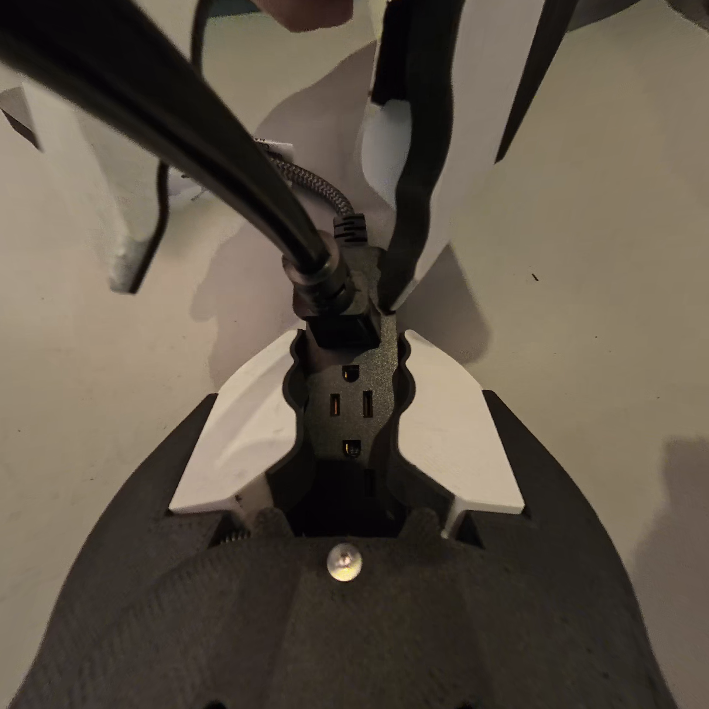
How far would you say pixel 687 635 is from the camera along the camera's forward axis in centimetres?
11.9

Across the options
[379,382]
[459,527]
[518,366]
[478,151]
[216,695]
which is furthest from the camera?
[518,366]

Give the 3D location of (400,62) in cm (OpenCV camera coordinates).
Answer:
(1.4, -9.0, 9.1)

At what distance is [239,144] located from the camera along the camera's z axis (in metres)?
0.039

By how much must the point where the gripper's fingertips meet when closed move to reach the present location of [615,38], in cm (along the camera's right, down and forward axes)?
(17.0, -19.7, 4.9)

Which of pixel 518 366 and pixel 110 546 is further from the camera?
pixel 518 366

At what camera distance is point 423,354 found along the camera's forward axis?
0.109 metres

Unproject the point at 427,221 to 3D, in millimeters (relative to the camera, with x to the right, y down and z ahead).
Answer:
(23, -42, 94)

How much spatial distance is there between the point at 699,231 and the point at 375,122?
18.6 centimetres

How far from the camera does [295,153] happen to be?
0.572ft

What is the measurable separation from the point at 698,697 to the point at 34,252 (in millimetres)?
360

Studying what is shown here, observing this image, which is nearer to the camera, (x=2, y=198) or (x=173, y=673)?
(x=173, y=673)

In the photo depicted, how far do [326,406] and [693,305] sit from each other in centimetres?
19.2

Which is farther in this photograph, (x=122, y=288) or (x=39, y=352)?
(x=39, y=352)

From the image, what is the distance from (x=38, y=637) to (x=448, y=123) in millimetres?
237

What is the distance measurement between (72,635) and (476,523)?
0.069 meters

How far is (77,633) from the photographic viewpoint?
0.045 metres

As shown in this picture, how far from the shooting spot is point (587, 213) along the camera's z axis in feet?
0.540

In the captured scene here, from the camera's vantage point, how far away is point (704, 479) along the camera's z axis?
133 millimetres

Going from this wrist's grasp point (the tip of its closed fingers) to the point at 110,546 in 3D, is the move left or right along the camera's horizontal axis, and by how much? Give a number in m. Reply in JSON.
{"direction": "left", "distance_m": 0.045}

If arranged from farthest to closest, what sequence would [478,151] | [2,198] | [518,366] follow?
[2,198]
[518,366]
[478,151]

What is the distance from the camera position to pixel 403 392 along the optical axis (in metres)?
0.104

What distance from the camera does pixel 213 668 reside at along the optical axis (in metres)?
0.040

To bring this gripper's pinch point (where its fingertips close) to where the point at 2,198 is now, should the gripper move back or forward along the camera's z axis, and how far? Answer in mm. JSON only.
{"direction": "forward", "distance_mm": 24}

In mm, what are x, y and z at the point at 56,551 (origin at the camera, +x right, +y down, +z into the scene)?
(-127, 84, 127)

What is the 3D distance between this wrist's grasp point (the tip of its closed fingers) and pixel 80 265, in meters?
0.151

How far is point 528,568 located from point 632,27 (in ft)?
1.075
